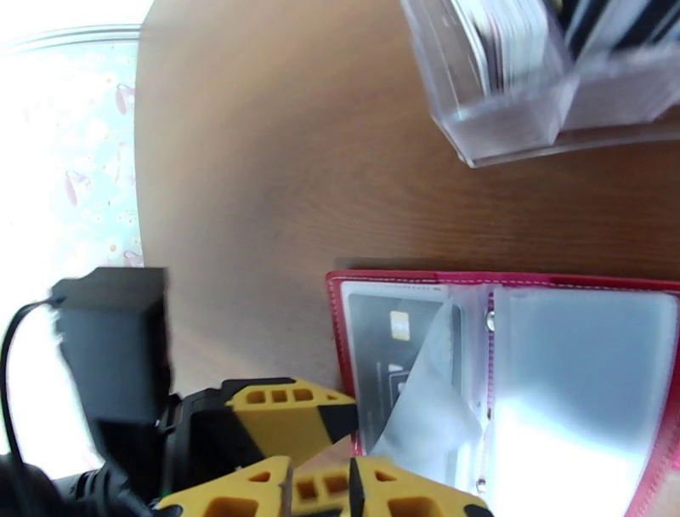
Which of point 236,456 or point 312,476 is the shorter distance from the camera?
Point 312,476, by the look of it.

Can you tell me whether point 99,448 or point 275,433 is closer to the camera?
That would be point 99,448.

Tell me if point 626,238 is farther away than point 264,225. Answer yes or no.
No

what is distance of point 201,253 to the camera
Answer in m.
Looks like 0.302 m.

